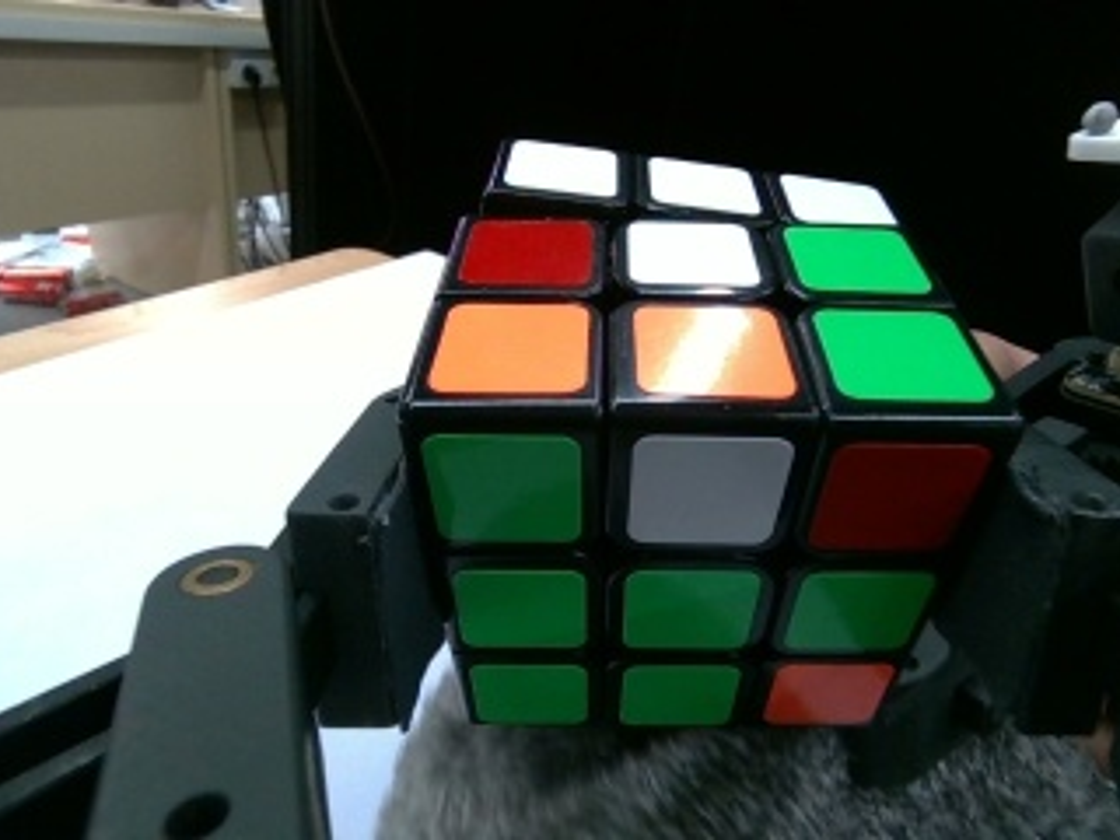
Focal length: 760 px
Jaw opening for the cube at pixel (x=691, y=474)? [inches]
2.4in

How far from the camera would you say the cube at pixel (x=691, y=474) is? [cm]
8.1cm

